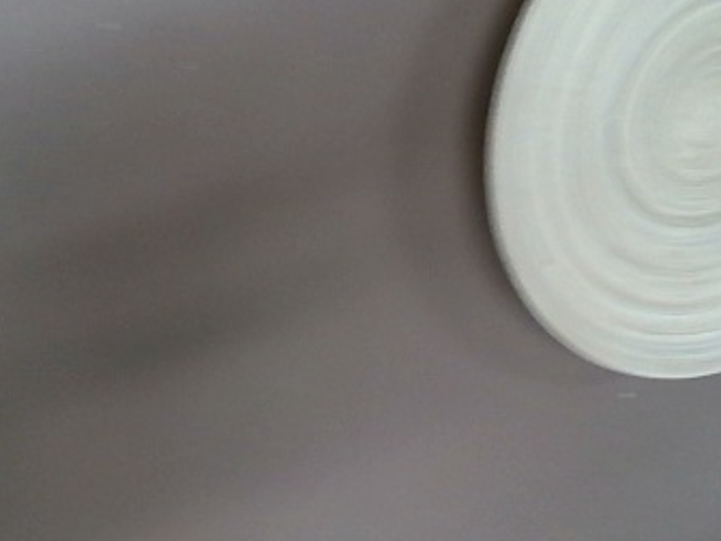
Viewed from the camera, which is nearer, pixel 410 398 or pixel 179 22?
pixel 179 22

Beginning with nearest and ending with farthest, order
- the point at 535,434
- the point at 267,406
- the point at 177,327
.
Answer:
the point at 177,327 → the point at 267,406 → the point at 535,434

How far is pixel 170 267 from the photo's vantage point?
417 mm

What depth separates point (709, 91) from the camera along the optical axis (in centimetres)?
47.5

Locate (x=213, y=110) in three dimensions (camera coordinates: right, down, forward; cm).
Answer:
(-7.1, -7.7, 39.9)

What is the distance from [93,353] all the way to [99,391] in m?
0.023

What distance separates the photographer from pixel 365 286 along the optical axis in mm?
459

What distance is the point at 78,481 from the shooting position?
0.440 m

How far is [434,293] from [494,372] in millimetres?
70

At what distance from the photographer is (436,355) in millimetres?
490

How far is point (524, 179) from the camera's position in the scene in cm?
44.7

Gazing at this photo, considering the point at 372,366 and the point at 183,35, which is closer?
the point at 183,35

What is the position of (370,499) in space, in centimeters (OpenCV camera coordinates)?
(0.5, 14.1, 51.0)

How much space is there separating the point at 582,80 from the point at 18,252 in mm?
295

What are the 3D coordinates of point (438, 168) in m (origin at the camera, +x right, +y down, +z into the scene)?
(0.040, -0.054, 0.450)

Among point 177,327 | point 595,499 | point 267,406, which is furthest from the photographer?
point 595,499

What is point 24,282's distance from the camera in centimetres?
39.4

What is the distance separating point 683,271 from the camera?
0.508 m

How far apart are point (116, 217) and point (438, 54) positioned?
0.180 m

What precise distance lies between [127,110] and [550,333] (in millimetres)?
280

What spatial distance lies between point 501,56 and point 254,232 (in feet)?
0.509

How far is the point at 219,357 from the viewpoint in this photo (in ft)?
1.454

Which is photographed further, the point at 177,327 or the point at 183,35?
the point at 177,327
